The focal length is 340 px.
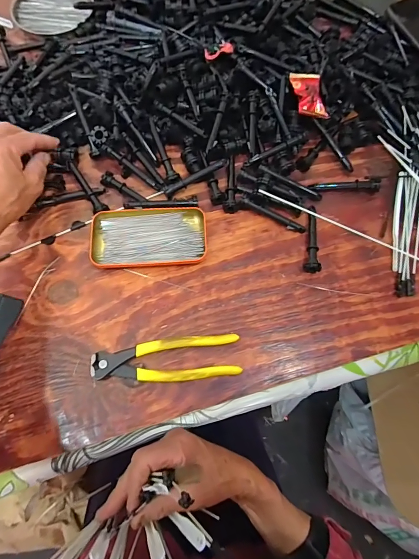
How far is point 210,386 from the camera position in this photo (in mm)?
385

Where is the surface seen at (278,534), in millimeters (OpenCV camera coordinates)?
(78, 287, 376)

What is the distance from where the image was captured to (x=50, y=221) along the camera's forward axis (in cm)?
44.9

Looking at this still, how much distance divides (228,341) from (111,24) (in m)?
0.567

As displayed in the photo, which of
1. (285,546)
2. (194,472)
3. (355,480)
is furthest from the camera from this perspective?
(355,480)

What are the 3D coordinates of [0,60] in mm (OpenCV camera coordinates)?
(-339, -356, 545)

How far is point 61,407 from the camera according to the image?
0.376 metres

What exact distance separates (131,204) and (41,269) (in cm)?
14.1

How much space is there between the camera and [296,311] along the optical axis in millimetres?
416

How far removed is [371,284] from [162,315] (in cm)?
27.0

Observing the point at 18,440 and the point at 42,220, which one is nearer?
the point at 18,440

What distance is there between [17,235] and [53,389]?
0.683 feet

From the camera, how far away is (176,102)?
0.491 metres

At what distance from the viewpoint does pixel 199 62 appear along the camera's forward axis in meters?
0.508

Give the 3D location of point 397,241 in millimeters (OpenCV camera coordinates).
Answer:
(249, -50, 445)

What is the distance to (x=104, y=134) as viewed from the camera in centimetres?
45.6

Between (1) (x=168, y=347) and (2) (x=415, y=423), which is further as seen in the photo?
(2) (x=415, y=423)

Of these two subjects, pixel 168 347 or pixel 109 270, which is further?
pixel 109 270

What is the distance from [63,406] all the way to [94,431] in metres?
0.044

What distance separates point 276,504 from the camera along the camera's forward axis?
374mm

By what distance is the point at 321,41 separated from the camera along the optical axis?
0.554 meters

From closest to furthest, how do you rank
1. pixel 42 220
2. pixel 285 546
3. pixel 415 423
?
pixel 285 546, pixel 42 220, pixel 415 423

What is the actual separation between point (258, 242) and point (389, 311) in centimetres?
18.6
